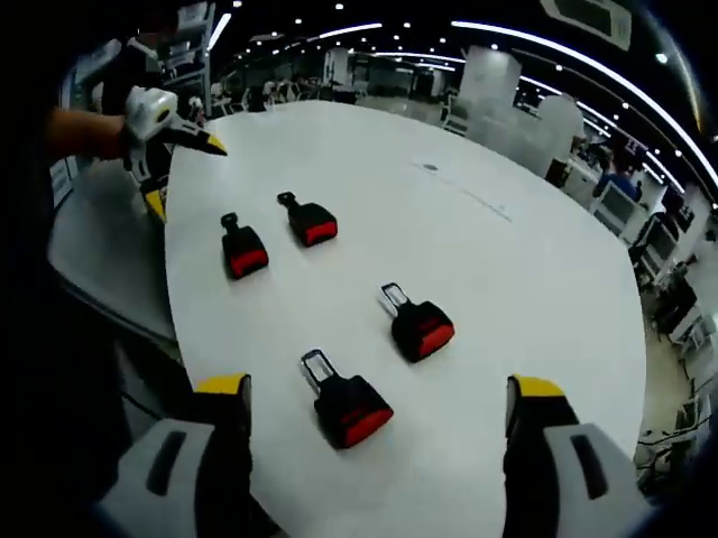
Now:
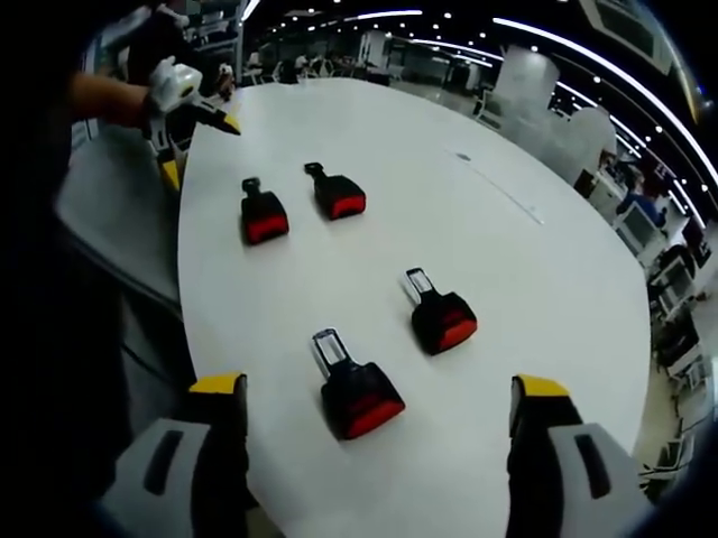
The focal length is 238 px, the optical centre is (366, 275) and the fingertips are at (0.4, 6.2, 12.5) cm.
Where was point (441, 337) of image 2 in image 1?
[420, 345]
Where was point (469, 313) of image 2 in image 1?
[445, 319]
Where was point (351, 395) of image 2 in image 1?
[342, 407]
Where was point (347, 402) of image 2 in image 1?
[339, 414]
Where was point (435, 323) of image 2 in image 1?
[413, 332]
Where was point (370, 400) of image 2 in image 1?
[360, 410]
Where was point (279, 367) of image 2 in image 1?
[272, 388]
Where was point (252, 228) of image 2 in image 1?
[235, 262]
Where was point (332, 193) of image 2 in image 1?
[305, 221]
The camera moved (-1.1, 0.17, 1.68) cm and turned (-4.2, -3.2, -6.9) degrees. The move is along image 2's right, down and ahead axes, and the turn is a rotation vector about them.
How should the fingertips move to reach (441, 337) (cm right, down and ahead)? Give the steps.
Same point in image 1: (420, 345)
Lens distortion: too large to triangulate
Depth ~ 19.0 cm
Right of the camera ~ 6.4 cm
Down from the camera ~ 5.3 cm
Offset = (right, down, depth) - fingertips = (6.4, 5.3, 19.0) - (0.4, 6.2, 12.5) = (6.0, -0.9, 6.5) cm
Between the fingers? no
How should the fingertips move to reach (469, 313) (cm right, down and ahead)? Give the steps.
Same point in image 1: (445, 319)
Lens distortion: too large to triangulate
Depth ~ 20.4 cm
Right of the camera ~ 9.6 cm
Down from the camera ~ 3.5 cm
Offset = (right, down, depth) - fingertips = (9.6, 3.5, 20.4) - (0.4, 6.2, 12.5) = (9.2, -2.7, 7.9) cm
Between the fingers? no
